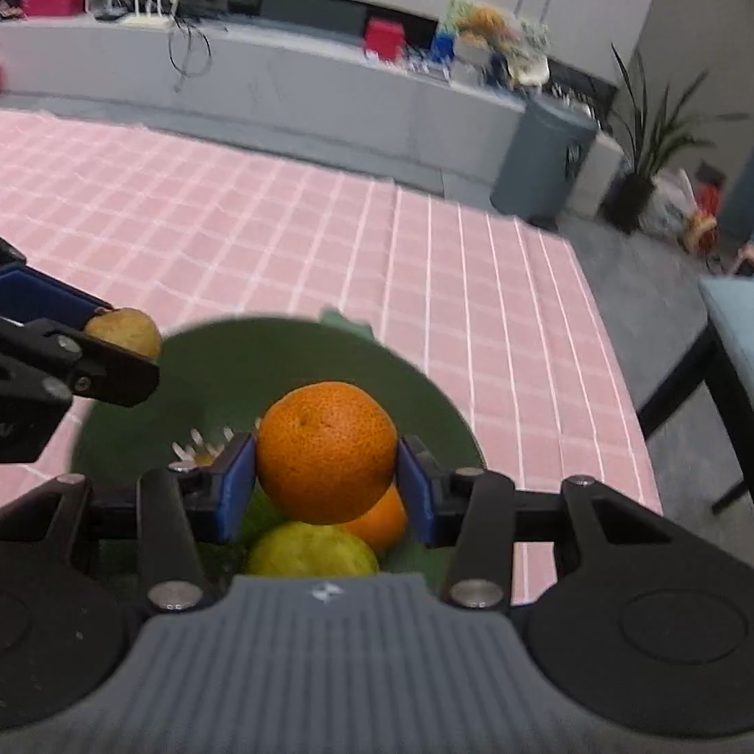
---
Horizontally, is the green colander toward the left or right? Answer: Left
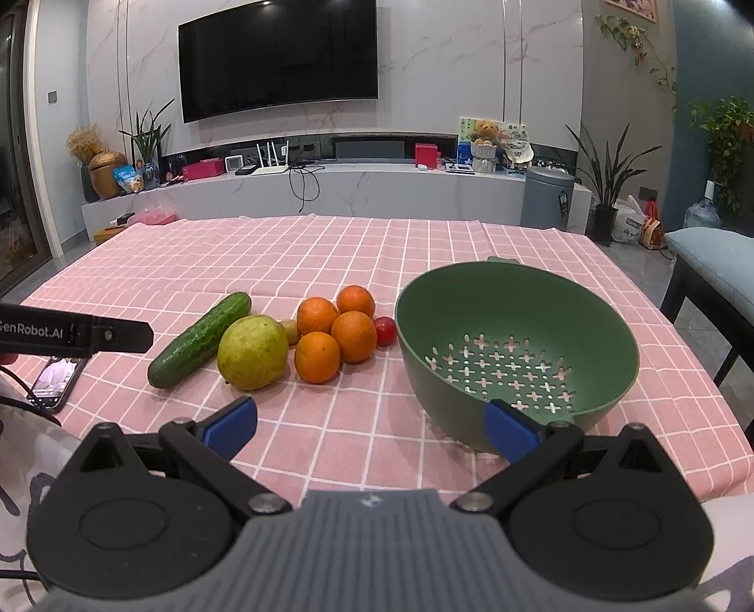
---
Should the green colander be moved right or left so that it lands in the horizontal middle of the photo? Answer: Left
